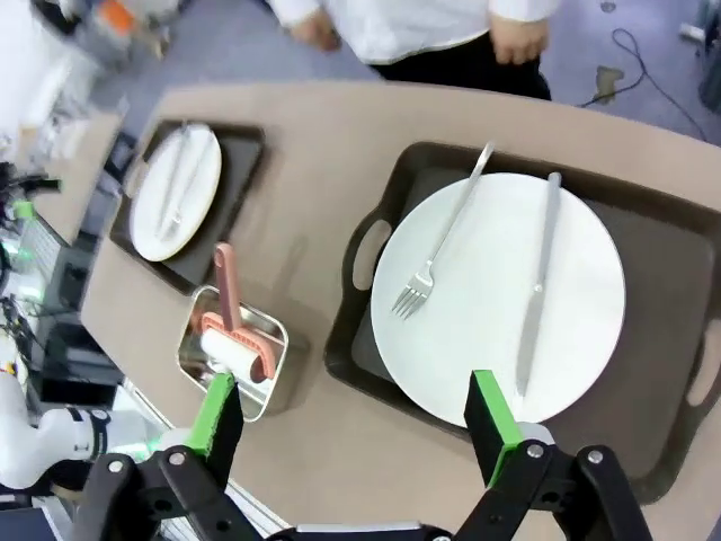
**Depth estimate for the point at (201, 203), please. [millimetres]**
Maybe 646 millimetres.

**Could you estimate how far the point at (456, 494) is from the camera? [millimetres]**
Roughly 370 millimetres from the viewpoint.

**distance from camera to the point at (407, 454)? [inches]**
Looks like 16.0 inches.

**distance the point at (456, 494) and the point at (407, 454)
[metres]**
I get 0.069 metres.

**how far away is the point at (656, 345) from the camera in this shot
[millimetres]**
That's 312 millimetres.

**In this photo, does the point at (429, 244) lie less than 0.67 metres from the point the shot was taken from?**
yes

